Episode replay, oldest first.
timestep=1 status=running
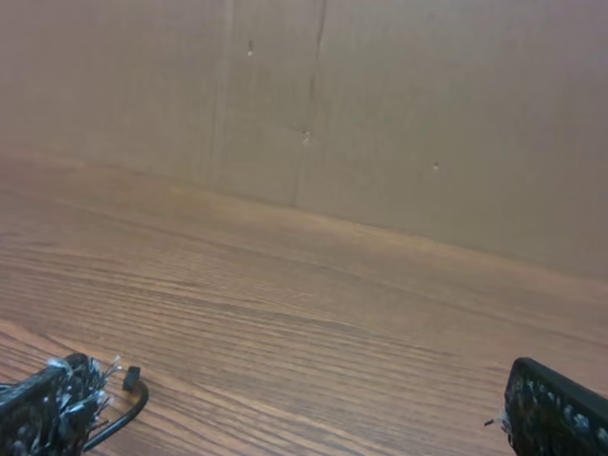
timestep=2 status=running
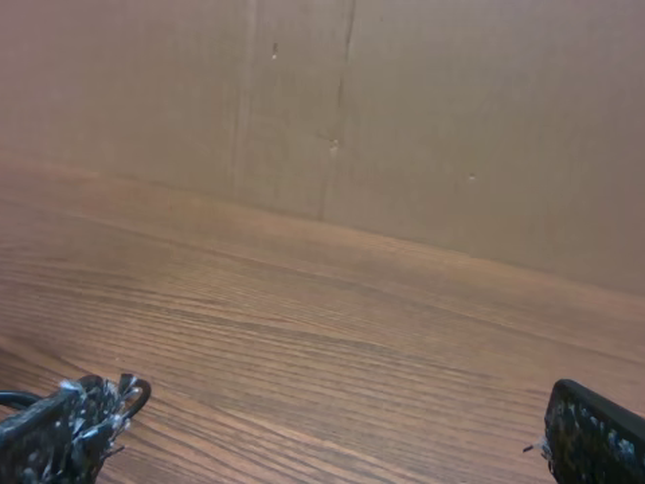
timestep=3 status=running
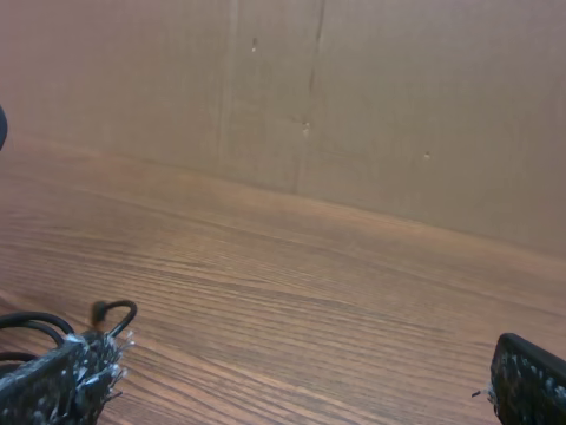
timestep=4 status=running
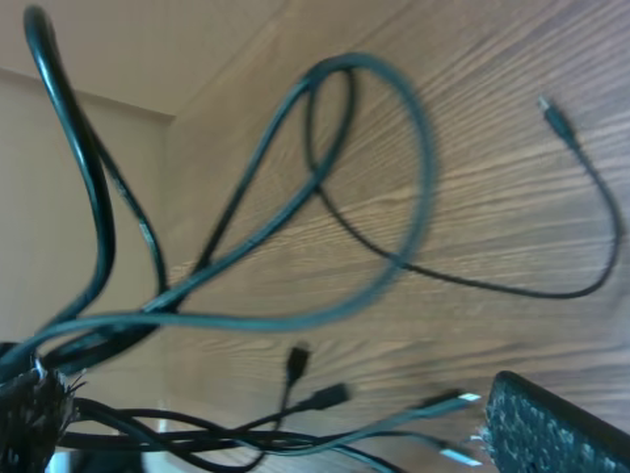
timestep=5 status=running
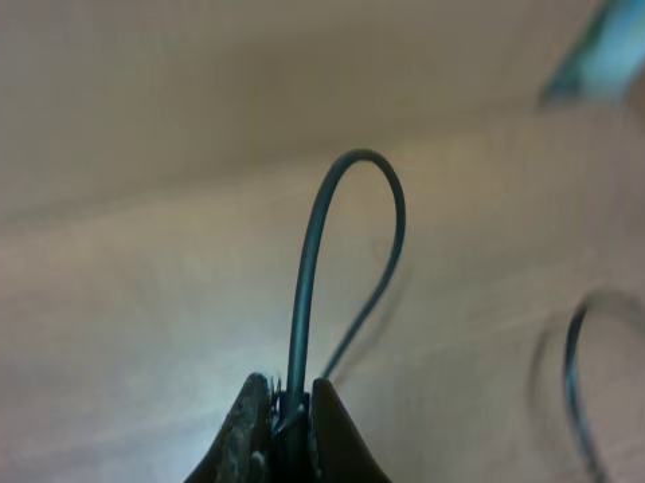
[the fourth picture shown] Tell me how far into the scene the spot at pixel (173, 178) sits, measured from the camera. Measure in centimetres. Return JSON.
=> {"estimate_cm": 101.4}
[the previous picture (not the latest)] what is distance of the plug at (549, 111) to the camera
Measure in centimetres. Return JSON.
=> {"estimate_cm": 36.7}
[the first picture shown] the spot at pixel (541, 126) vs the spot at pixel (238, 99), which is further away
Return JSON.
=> {"estimate": "spot at pixel (238, 99)"}
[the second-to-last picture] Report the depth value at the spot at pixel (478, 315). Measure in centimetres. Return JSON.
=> {"estimate_cm": 39.9}
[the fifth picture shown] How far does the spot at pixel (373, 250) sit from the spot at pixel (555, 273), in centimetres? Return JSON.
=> {"estimate_cm": 12.6}
